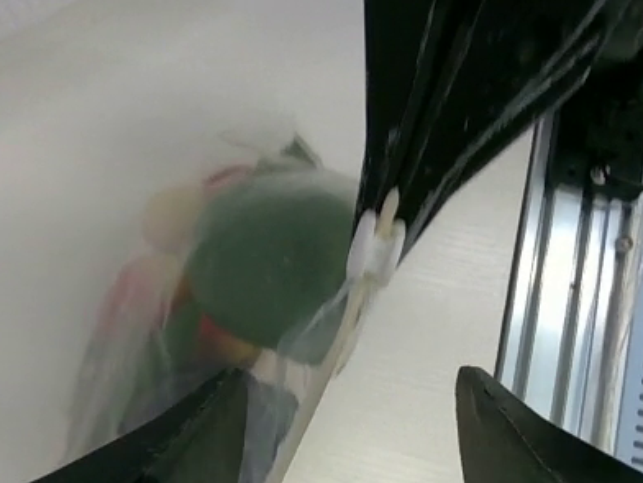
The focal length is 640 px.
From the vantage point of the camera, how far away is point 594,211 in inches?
18.24

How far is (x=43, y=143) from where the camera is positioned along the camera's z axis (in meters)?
0.429

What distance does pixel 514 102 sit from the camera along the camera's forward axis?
0.126 metres

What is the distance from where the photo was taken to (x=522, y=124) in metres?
0.173

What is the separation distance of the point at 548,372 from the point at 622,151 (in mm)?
169

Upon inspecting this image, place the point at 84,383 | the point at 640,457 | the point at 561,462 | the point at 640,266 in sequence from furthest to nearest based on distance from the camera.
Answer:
the point at 640,266 → the point at 640,457 → the point at 84,383 → the point at 561,462

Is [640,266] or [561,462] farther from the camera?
[640,266]

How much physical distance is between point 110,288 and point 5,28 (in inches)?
6.86

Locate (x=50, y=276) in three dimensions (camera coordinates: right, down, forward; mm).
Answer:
(-171, 23, 410)

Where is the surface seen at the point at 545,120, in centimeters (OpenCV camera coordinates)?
(16.5, -8.8, 47.6)

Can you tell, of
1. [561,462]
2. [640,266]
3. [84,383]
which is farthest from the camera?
[640,266]

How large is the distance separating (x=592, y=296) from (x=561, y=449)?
38.9 cm

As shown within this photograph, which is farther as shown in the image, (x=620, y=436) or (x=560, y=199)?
(x=560, y=199)

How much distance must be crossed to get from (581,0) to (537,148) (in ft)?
1.271

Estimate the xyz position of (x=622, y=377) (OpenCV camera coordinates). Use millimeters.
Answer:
(212, 95, 435)

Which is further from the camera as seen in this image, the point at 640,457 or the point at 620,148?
the point at 620,148

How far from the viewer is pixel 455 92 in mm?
128

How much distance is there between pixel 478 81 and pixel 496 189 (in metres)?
0.349

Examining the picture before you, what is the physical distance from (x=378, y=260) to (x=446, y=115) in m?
0.043

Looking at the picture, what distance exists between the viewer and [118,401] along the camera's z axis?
396 mm

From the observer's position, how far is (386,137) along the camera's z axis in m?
0.142

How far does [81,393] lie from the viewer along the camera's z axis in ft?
1.296

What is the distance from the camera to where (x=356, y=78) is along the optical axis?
46.5 cm
